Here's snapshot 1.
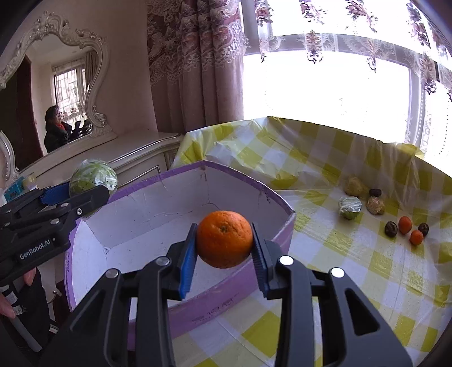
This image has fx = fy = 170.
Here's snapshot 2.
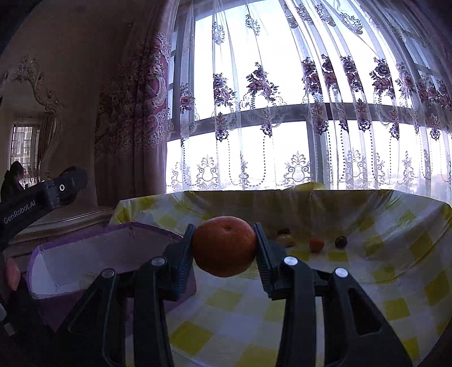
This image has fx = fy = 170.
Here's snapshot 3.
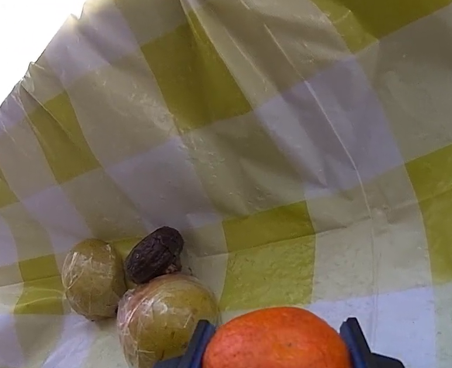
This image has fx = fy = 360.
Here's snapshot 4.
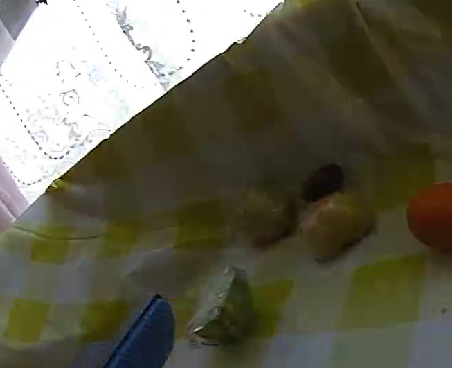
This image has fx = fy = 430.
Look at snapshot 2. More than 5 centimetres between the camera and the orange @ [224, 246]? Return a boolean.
True
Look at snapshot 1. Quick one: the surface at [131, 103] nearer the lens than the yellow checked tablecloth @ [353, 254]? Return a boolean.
False
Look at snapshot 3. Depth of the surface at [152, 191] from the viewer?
22 centimetres
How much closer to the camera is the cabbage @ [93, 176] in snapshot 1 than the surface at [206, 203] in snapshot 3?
8 centimetres
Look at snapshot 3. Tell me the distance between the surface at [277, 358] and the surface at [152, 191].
15 centimetres
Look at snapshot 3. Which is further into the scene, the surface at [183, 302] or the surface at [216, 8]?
The surface at [183, 302]
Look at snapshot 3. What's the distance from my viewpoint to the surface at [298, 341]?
8 centimetres
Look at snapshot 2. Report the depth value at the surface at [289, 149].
70 centimetres
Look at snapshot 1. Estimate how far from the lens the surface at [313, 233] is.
32 centimetres
